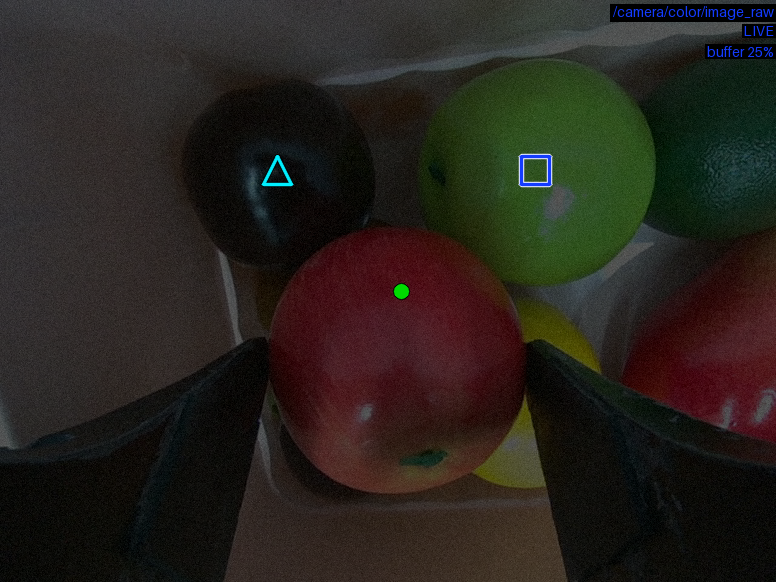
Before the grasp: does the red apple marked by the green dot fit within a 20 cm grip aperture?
Yes
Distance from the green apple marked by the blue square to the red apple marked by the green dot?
Approximately 5.8 cm.
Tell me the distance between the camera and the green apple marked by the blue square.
Roughly 14.0 cm.
